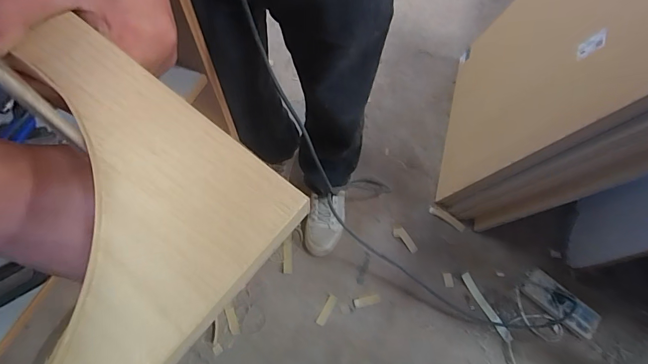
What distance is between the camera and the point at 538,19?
1011mm

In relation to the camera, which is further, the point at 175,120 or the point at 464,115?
the point at 464,115

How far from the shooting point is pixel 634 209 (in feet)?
3.08

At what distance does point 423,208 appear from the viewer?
3.691ft

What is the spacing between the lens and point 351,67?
0.62m

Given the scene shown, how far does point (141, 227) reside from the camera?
0.14 metres

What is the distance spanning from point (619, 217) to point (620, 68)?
0.45 meters

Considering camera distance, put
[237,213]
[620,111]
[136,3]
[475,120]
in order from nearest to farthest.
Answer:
[237,213] → [136,3] → [620,111] → [475,120]

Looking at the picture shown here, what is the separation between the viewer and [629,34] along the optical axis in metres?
0.72

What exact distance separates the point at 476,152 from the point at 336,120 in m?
0.54

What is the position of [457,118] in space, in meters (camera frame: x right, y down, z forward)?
(0.425, -0.202, 1.220)

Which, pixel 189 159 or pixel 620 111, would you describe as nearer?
pixel 189 159

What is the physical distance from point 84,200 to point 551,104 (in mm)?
933

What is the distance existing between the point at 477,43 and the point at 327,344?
1042 millimetres

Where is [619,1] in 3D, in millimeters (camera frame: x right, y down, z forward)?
(590, -362, 765)

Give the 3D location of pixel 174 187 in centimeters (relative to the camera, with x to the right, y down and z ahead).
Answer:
(-6.0, 0.2, 15.3)

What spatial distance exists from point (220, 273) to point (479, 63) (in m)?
1.27

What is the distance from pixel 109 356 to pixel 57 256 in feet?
0.29

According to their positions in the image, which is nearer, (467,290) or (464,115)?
(467,290)

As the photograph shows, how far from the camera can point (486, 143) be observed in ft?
3.39

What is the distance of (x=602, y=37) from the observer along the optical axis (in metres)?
0.73

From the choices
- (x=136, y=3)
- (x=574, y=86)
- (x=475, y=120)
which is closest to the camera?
(x=136, y=3)

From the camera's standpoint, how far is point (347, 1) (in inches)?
20.12
